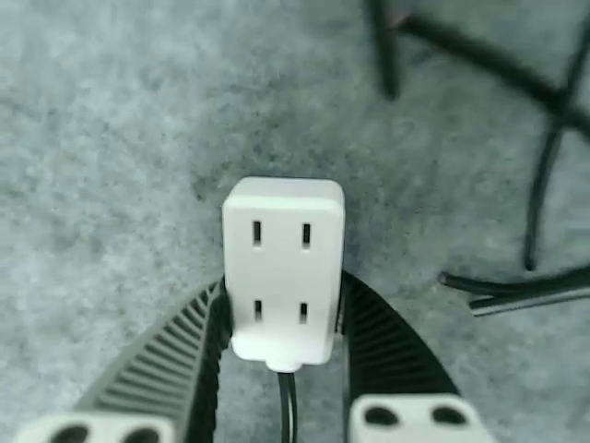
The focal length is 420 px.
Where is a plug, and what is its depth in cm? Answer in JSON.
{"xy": [283, 223], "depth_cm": 10.3}
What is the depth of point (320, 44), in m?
0.107
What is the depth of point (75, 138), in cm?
11.3
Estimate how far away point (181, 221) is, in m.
0.123
